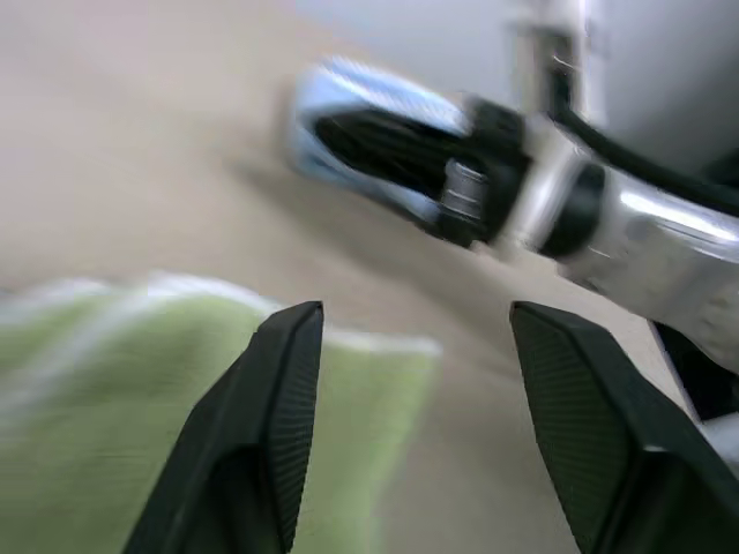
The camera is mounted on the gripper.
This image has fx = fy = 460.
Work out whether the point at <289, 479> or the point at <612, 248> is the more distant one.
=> the point at <612, 248>
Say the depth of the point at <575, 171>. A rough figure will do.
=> 0.19 m
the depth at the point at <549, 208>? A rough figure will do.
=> 0.19 m
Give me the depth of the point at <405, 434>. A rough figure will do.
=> 0.20 m
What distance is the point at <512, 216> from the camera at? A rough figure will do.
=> 0.19 m
